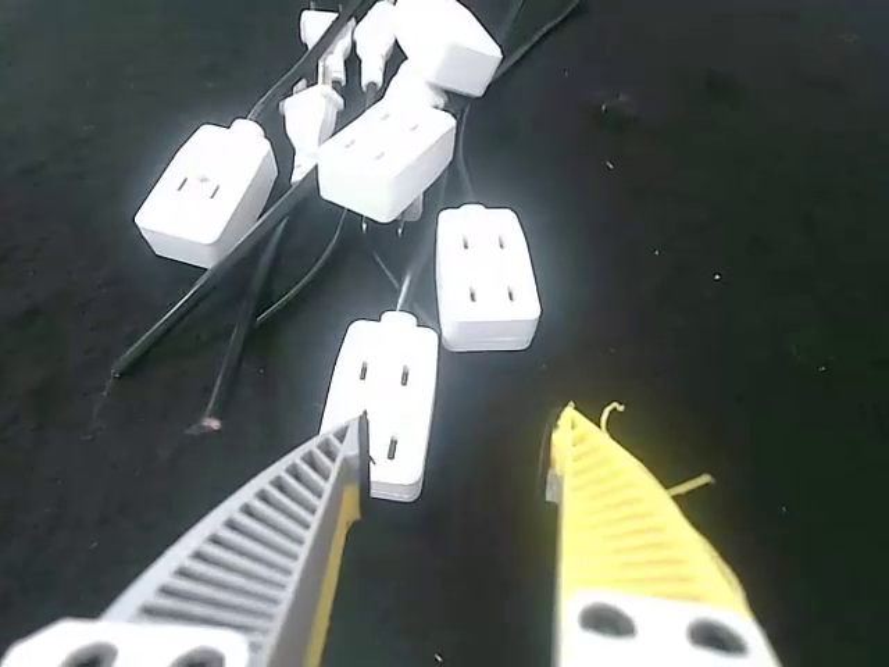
Question: Could you work out the distance between the white plug at (486, 288) and the white outlet block at (386, 156), in millimetres? Answer in a sentence.
Answer: It's about 56 mm.

Question: I need the width of the white plug at (486, 288). Answer in millimetres. Answer in a sentence.
Answer: It measures about 31 mm.

Question: I'm wondering whether the white outlet block at (386, 156) is less wide than 50 mm. Return a boolean.
Answer: true

Question: Estimate how far from the lens the white outlet block at (386, 156) is. Answer in millimetres. Tell me briefly.
Answer: 209 mm from the camera.

